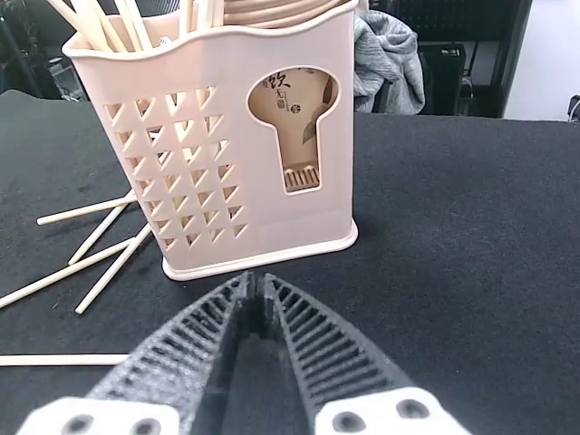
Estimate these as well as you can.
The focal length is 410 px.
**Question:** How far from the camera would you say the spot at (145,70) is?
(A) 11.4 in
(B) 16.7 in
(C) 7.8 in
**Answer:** (C)

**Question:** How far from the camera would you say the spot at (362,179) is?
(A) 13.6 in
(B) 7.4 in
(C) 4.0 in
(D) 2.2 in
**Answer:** (A)

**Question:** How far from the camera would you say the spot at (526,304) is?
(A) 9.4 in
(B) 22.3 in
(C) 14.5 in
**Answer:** (A)

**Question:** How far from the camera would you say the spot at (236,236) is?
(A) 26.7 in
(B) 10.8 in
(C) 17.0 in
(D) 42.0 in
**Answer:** (B)

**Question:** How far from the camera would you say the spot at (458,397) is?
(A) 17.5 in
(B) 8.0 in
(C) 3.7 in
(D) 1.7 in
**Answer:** (B)

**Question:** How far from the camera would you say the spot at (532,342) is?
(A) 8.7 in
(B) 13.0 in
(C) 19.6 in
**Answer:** (A)

